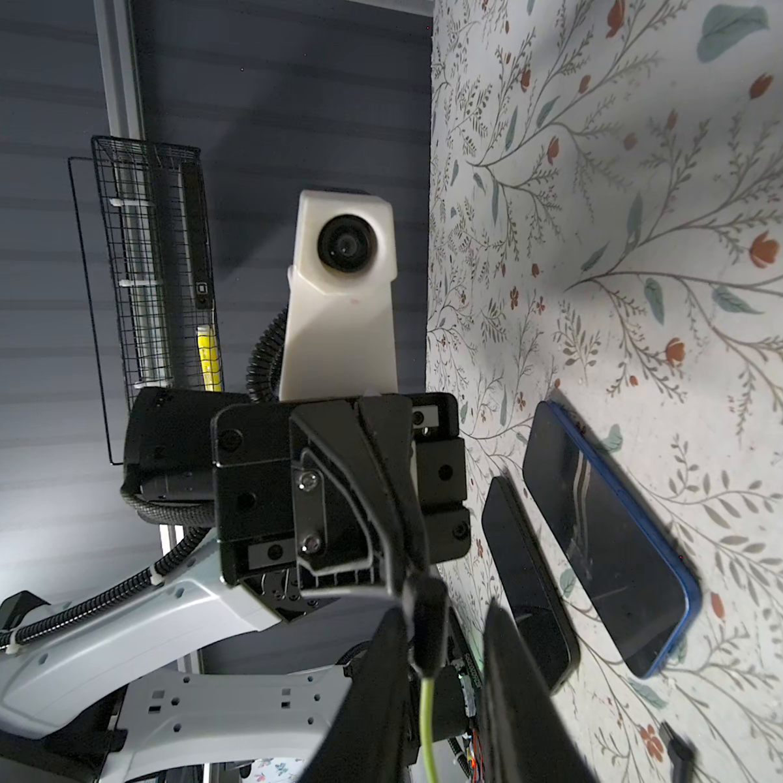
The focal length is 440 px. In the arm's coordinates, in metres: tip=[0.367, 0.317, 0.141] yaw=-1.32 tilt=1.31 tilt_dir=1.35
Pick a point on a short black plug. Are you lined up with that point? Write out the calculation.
Short black plug: at (430, 627)
Spot straight below the gripper: (452, 635)
Offset right in the picture ~ 0.004 m
Offset up in the picture ~ 0.004 m
Picture right, in the arm's axes = (cos(yaw), sin(yaw)) = (cos(-1.32), sin(-1.32)) = (0.248, -0.969)
Picture up, in the arm's axes = (-sin(yaw), cos(yaw)) = (0.969, 0.248)
Move = offset right * picture right + offset up * picture up = 0.004 * (0.248, -0.969) + 0.004 * (0.969, 0.248) = (0.005, -0.003) m
New position = tip + move = (0.367, 0.317) + (0.005, -0.003) = (0.372, 0.314) m
Length of the move = sqrt(0.005**2 + (-0.003)**2) = 0.006 m
Lined up (within 0.02 m)? 0.006 < 0.02, so yes
